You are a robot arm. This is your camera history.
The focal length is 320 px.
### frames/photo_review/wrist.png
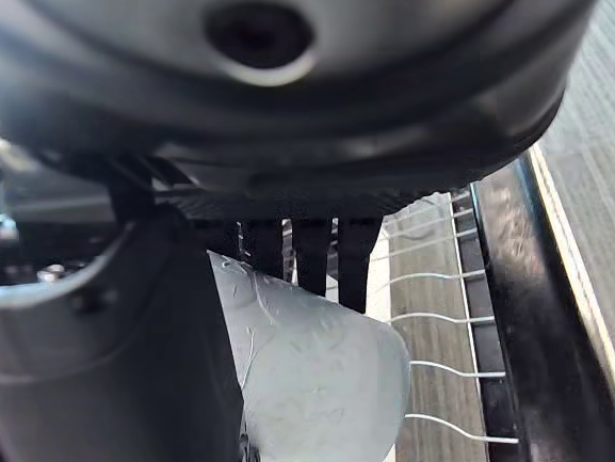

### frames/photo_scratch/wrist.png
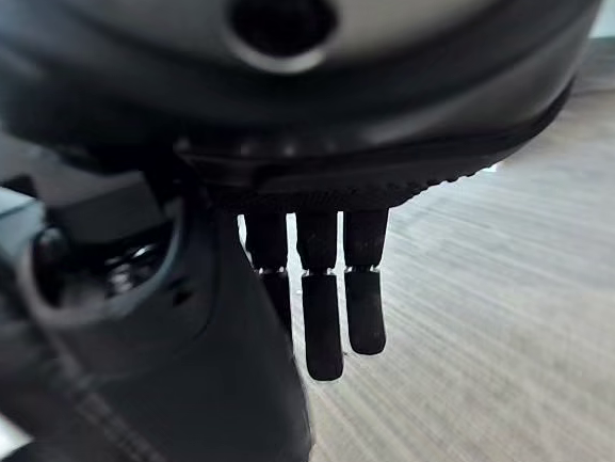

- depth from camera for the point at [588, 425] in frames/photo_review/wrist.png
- Around 10.1 cm
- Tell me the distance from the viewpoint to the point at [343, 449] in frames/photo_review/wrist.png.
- Around 9.8 cm
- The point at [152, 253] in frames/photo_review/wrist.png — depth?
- Around 5.5 cm
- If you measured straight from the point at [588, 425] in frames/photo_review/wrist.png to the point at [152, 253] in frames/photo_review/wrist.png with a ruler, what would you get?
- Around 14.0 cm
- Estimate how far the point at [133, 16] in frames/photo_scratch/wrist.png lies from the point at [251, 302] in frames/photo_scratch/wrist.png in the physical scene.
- Around 4.9 cm
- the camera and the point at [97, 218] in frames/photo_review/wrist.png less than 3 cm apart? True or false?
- False
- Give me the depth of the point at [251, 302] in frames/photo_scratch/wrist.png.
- Around 6.7 cm
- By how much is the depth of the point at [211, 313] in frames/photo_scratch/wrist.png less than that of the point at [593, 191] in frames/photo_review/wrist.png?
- 59.5 cm
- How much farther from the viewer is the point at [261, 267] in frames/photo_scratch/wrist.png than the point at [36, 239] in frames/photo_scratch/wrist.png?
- Around 7.8 cm
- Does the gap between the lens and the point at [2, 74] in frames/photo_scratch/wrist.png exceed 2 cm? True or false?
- True
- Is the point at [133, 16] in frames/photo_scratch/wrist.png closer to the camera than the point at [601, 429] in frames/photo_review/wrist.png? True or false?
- True
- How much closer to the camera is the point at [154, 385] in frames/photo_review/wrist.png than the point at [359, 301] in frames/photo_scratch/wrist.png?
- 8.9 cm
